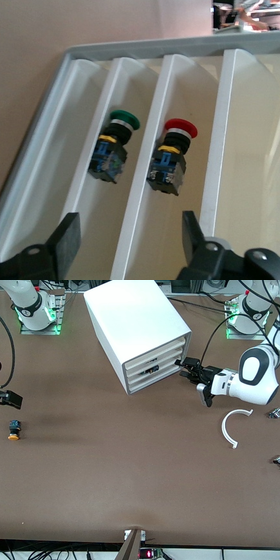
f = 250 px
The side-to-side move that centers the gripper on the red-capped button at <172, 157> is 0.03m to the right.
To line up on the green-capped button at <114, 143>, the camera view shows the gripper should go up.
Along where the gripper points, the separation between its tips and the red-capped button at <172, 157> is 0.09m.
